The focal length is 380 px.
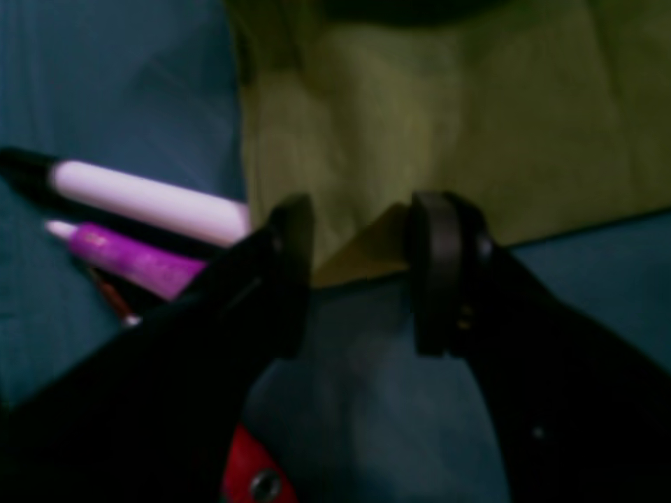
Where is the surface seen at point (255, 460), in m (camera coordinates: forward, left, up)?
(0.137, 0.028, -0.074)

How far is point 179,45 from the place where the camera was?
0.523 feet

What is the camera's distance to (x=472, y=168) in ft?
0.366

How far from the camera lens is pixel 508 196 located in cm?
10.8

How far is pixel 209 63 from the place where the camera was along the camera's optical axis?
0.155 metres

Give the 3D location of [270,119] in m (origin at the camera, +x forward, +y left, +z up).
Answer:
(0.136, 0.022, 0.046)

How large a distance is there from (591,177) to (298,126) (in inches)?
3.60

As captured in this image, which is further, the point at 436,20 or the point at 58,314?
the point at 58,314

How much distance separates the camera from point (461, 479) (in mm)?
121

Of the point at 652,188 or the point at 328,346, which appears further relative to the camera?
the point at 328,346

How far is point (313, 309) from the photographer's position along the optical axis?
0.450ft

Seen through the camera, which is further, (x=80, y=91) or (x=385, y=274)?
(x=80, y=91)

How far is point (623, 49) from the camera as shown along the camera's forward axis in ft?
0.318

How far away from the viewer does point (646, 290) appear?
0.097m

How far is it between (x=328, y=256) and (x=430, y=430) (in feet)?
0.225

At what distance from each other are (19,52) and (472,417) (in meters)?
0.247

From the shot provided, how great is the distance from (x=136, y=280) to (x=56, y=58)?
0.362 feet

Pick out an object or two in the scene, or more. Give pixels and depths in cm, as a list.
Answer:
- t-shirt (479, 119): 11.4 cm
